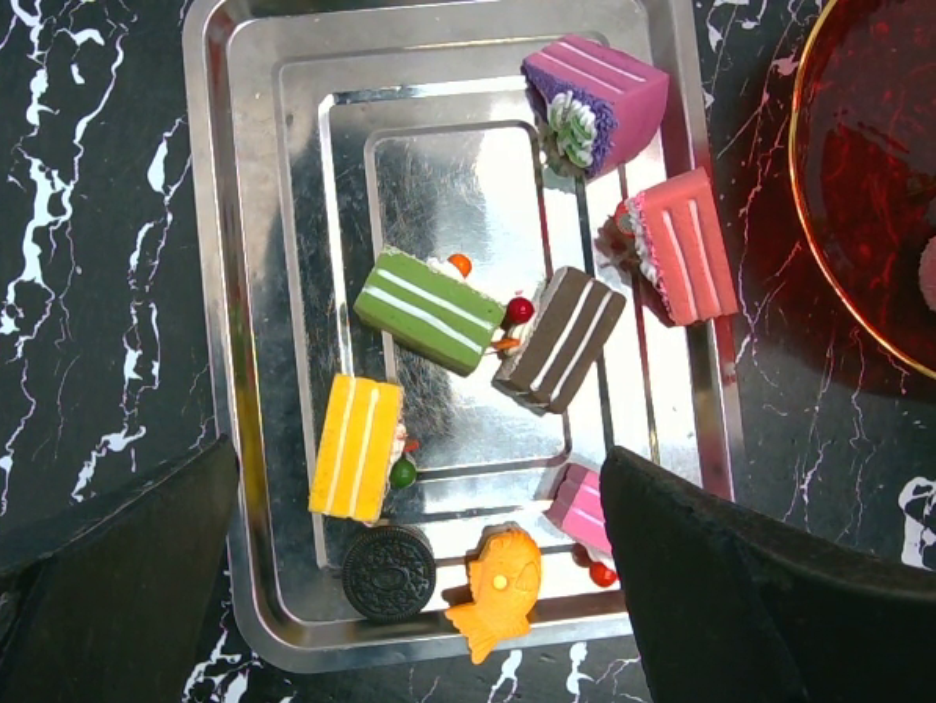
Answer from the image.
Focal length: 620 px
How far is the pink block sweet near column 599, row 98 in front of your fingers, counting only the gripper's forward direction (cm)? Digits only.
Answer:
19.0
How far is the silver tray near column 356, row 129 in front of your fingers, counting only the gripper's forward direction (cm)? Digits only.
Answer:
21.8
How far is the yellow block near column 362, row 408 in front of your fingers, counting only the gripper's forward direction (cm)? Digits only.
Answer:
8.8
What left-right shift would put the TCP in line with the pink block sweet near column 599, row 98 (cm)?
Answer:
7.9 to the right
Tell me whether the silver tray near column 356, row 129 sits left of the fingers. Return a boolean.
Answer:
True
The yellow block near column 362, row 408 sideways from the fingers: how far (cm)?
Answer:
2.6 to the left
